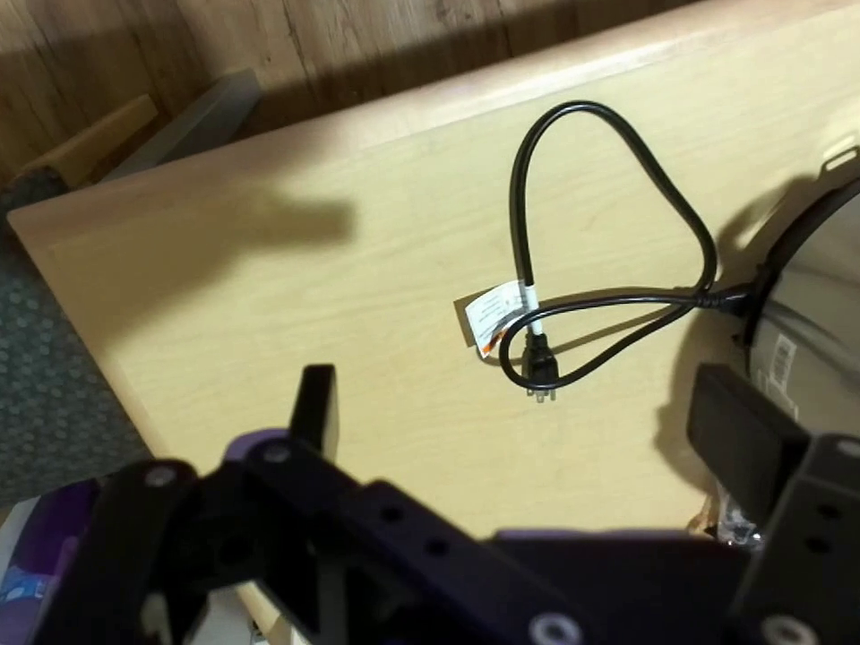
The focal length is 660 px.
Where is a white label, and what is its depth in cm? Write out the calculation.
Pixel: (494, 310)
Edge pixels: (472, 332), (523, 303)
Size in the image = sqrt((523 - 472)**2 + (332 - 303)**2) = 59 px
Physical size ~ 4.8 cm
Depth = focal length * physical size / size in the image = 660 * 4.8 / 59 = 53.7 cm
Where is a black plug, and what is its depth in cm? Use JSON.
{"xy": [541, 368], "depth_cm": 53.2}
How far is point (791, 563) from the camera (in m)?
0.08
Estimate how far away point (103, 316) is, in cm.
52.6
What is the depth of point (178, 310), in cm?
52.2
